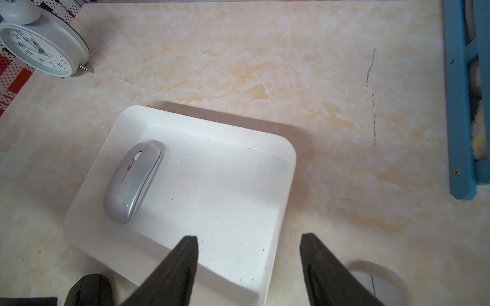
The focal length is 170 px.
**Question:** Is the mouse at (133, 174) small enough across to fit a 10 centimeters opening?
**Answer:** yes

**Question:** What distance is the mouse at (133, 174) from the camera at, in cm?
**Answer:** about 24.3 centimeters

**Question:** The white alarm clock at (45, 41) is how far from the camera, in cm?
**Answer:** about 31.8 centimeters

